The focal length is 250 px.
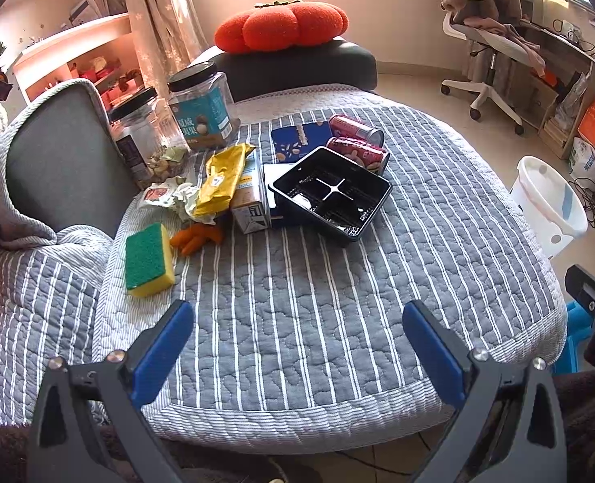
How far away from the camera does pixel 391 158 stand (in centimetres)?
36.7

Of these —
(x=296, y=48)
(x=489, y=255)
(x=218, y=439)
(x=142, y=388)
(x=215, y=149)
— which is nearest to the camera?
(x=142, y=388)

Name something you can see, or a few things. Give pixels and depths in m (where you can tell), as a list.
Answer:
- red pumpkin-shaped pillow (281, 26): 0.393 m
- white shelf (68, 55)

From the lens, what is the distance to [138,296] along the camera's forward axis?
0.828 ft

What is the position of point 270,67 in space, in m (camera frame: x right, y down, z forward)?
(-0.067, -0.430, 0.504)

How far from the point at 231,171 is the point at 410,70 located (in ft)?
5.721

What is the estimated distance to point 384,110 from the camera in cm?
45.3

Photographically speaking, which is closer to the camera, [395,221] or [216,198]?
[216,198]

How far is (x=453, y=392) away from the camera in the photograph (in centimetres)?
6.1

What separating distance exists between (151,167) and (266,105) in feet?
0.958

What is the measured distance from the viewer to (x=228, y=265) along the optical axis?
283 millimetres

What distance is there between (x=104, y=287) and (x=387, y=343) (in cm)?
33.9

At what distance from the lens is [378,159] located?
0.983ft

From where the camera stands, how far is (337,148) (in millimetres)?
326

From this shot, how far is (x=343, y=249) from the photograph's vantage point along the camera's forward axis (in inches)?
11.07

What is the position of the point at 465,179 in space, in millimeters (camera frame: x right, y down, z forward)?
(270, -98, 326)

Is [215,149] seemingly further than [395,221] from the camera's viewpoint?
Yes

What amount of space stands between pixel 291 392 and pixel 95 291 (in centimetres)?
25.9
